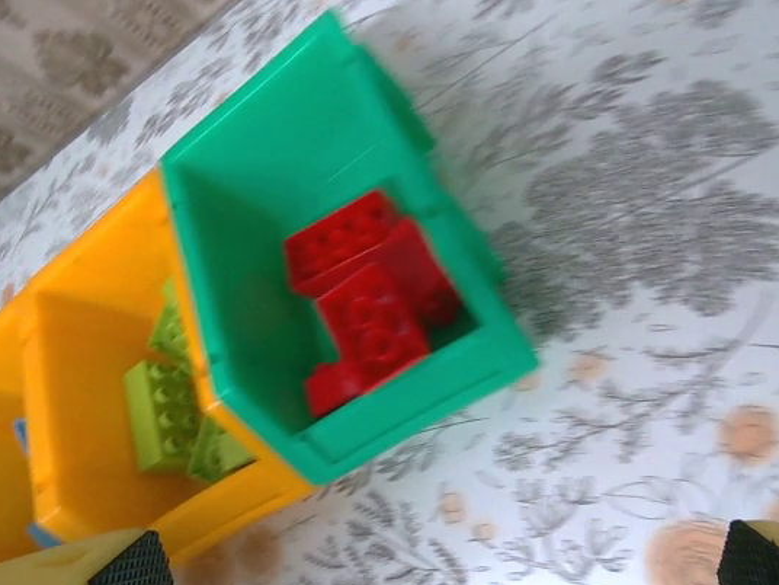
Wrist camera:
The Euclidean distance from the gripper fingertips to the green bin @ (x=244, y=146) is 25.6 centimeters.
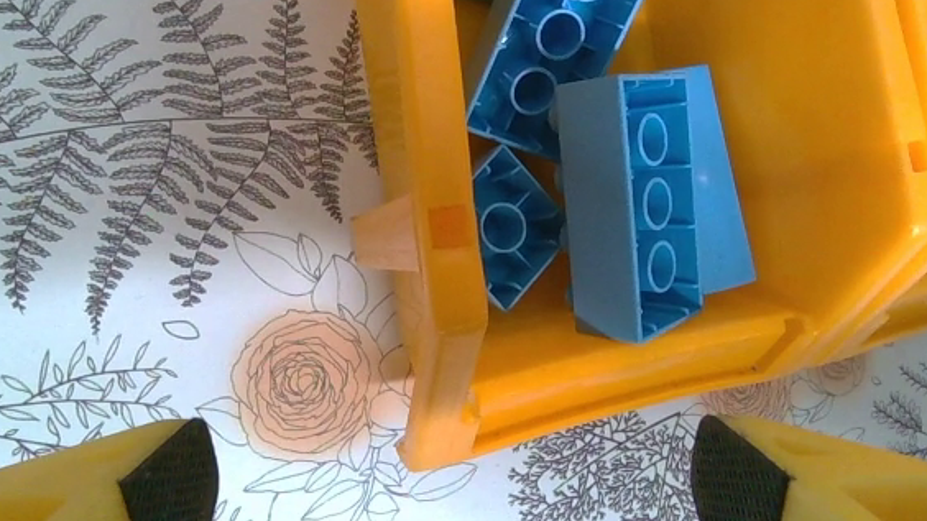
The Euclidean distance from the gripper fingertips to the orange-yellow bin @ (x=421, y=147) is 4.8 centimeters.
